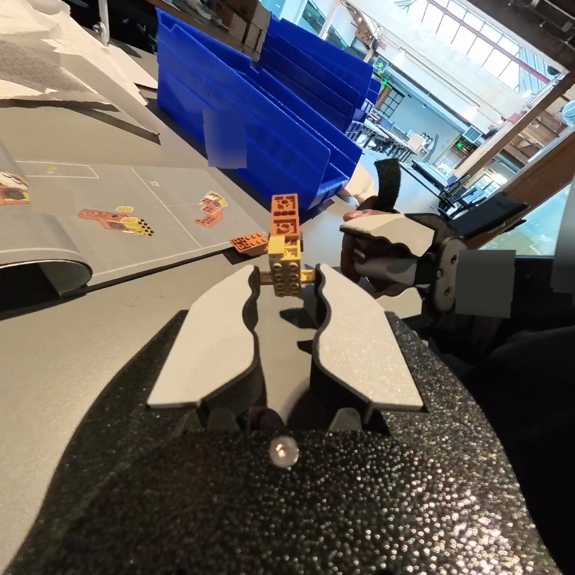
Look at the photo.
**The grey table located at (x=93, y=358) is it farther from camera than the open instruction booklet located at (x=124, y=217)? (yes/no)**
no

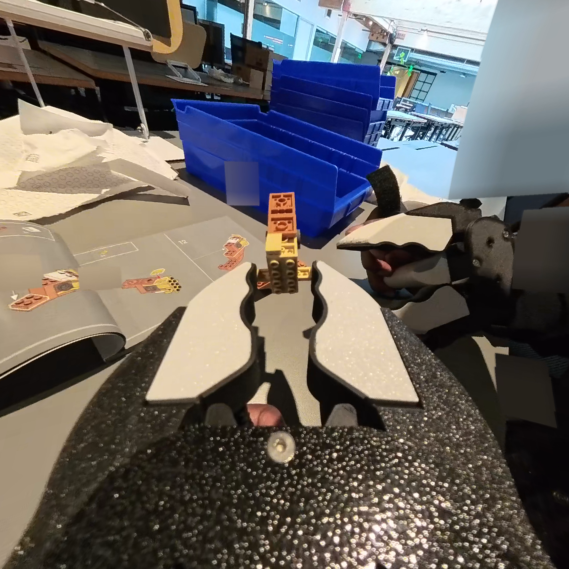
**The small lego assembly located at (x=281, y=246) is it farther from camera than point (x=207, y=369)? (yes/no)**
yes

